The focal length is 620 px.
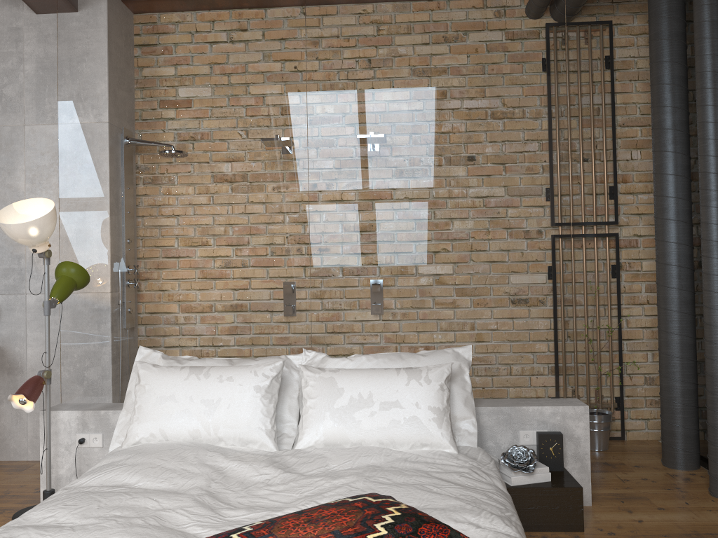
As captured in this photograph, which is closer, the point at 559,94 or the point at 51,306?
the point at 51,306

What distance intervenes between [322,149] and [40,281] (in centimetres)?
218

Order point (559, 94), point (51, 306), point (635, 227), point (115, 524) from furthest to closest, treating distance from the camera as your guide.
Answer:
point (635, 227) > point (559, 94) > point (51, 306) > point (115, 524)

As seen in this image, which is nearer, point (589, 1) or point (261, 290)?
point (261, 290)

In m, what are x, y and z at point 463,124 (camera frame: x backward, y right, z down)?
(-3.36, 0.57, -0.78)

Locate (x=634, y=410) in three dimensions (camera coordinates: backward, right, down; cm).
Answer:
(-431, 191, 98)

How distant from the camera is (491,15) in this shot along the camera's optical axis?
11.0 ft

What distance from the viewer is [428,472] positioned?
238 cm

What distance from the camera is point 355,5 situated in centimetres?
341

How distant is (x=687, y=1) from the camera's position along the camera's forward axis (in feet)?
12.6

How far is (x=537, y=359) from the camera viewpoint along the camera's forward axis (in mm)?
3314

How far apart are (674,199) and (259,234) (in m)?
2.42

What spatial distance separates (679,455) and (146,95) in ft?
12.1

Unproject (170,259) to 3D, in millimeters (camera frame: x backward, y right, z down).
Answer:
(-3440, -1045, -52)

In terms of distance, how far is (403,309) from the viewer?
3361 millimetres

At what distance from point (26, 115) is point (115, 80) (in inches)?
43.2

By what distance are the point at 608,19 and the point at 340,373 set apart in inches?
128

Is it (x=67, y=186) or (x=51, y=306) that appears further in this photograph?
(x=67, y=186)

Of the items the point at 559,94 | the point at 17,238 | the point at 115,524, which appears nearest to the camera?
the point at 115,524

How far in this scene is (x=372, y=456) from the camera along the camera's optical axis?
2.59 meters

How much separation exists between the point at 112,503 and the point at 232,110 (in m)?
2.15

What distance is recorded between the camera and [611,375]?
13.0 ft

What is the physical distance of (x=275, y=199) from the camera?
3.41 meters
